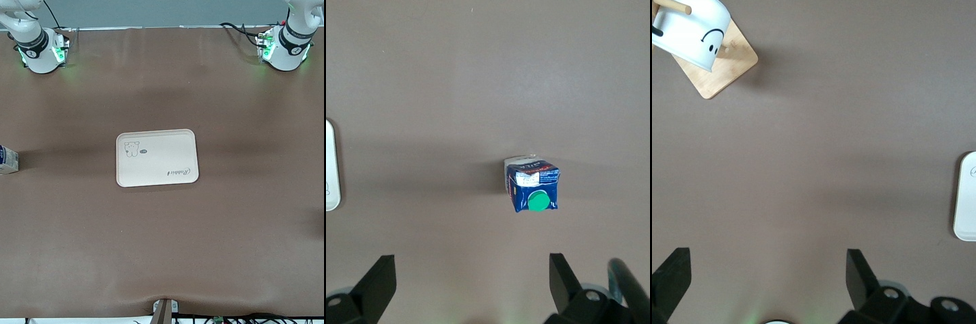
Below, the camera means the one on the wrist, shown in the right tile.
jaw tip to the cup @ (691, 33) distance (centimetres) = 30.9
